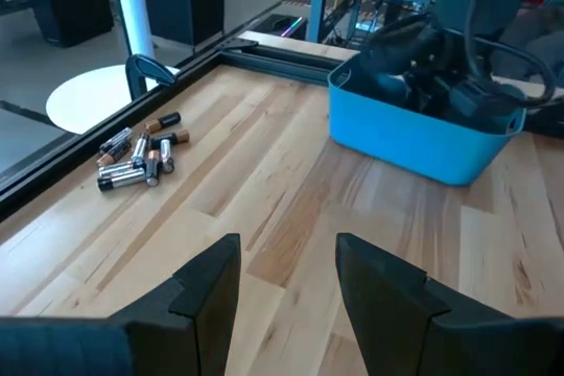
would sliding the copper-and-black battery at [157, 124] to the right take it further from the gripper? No
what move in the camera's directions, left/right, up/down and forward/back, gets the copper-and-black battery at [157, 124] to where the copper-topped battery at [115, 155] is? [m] Left by 0.034 m, then down by 0.045 m, then back by 0.048 m
